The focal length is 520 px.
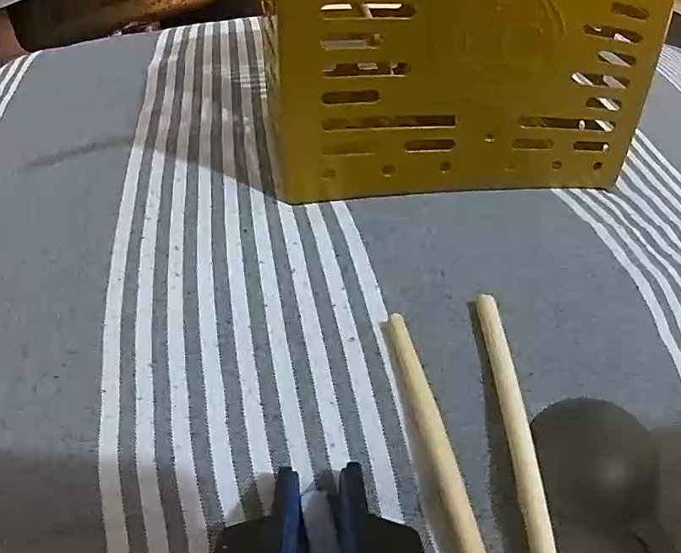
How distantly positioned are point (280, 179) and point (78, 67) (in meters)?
0.199

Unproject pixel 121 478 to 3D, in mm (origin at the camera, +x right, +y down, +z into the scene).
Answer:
(-55, 49, 115)

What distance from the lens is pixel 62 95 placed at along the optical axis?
0.853 ft

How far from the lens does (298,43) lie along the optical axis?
0.153 metres

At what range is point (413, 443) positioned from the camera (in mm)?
125

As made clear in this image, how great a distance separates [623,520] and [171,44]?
0.341m

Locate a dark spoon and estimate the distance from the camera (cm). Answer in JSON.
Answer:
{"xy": [597, 452], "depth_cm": 12.2}

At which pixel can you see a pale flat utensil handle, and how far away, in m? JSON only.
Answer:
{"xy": [318, 507], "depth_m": 0.113}

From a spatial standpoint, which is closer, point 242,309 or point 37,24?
point 242,309

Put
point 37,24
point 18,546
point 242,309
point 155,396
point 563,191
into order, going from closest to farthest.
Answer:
point 18,546
point 155,396
point 242,309
point 563,191
point 37,24

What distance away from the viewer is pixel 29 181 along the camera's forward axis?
20.3cm

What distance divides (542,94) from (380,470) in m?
0.146

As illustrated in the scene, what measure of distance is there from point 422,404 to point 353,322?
3.5 centimetres

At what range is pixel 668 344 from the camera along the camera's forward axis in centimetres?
15.0

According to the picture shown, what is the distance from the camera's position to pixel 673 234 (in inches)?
7.62

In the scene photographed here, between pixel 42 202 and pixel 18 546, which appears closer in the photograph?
pixel 18 546

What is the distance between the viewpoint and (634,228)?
0.195m

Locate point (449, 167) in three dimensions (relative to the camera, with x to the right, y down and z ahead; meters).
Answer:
(0.042, -0.043, 0.197)

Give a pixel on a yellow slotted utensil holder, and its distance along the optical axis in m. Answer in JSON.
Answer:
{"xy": [471, 47], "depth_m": 0.162}

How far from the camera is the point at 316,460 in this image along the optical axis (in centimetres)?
12.2
